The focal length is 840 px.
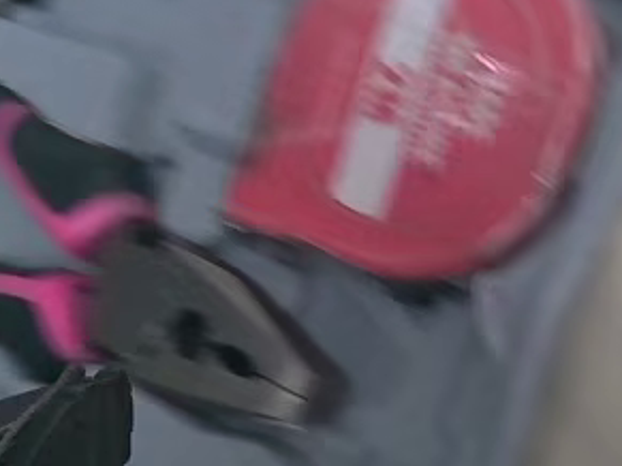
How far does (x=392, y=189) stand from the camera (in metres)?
0.130

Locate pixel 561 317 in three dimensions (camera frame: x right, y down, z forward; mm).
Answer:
(34, 12, 112)

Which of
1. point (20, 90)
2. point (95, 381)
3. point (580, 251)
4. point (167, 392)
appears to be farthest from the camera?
point (20, 90)

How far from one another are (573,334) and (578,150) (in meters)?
0.027

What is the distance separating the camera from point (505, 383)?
0.370ft

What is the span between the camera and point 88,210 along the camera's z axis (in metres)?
0.166

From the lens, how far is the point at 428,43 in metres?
0.130

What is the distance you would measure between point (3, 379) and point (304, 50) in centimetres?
9.1

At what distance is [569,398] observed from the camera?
118mm

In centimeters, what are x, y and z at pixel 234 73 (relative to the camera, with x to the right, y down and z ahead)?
(-1.4, -3.0, 16.3)

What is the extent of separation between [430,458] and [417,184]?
0.134ft

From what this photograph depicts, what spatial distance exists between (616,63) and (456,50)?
0.023 m

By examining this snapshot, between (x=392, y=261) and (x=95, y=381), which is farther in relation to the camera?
(x=392, y=261)

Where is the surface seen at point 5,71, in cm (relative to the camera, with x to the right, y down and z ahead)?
(-6.7, -3.5, 19.3)

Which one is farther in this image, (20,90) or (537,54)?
(20,90)

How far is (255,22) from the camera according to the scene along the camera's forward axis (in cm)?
16.3

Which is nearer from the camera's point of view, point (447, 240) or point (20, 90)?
point (447, 240)

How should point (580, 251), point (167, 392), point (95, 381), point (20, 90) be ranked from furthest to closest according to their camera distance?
point (20, 90), point (167, 392), point (580, 251), point (95, 381)

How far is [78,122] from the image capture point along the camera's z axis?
0.575 ft

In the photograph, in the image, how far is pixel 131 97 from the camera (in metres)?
0.171

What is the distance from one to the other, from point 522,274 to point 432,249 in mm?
14

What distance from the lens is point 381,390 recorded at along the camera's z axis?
0.424 ft

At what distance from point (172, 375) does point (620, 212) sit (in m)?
0.079
